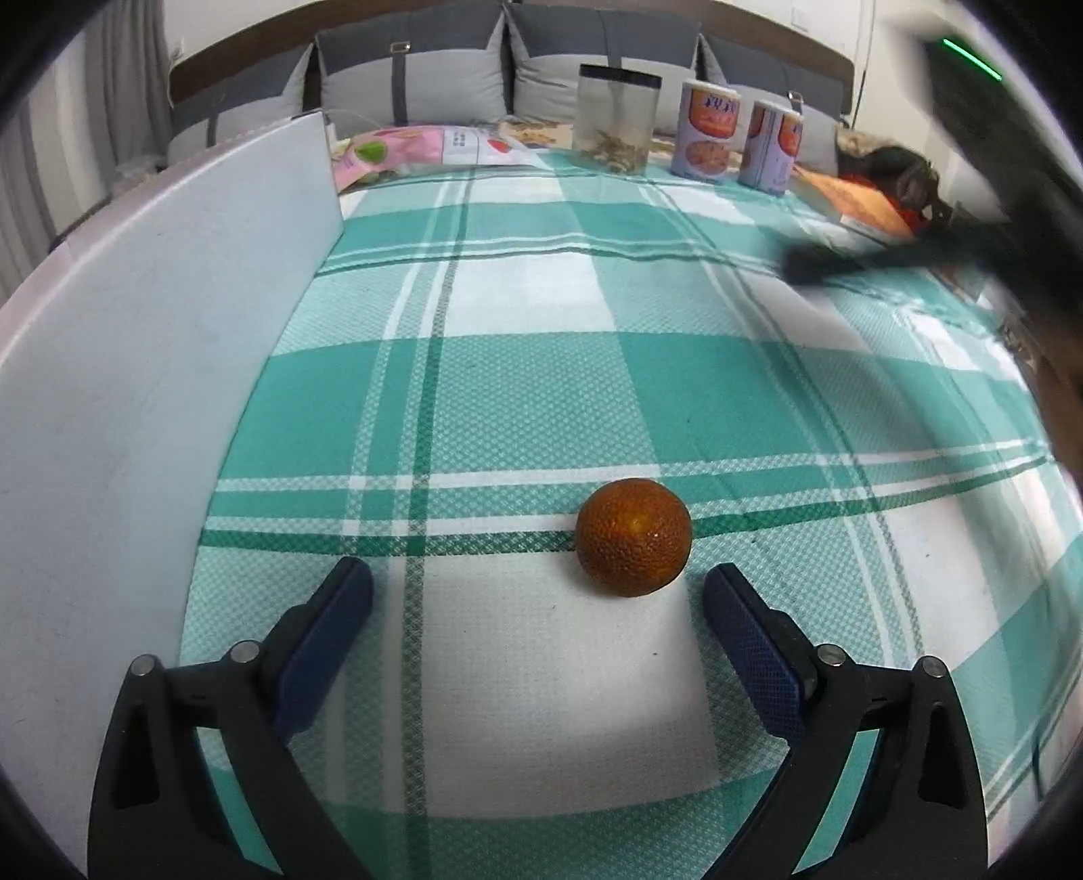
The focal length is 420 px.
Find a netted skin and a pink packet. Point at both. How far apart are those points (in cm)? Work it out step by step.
Netted skin: pixel (633, 538), depth ≈ 10.1 cm
Pink packet: pixel (407, 153), depth ≈ 31.6 cm
Offset in the image plane ≈ 33.9 cm
Depth offset = 31.6 − 10.1 = 21.5 cm
Straight-line distance = √(offset in the image plane² + depth offset²) = √(33.9² + 21.5²) = 40.1 cm
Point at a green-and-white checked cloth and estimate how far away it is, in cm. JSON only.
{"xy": [516, 400], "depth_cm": 15.6}
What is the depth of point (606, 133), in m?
0.330
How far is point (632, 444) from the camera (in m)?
0.144
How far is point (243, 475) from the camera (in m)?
0.132
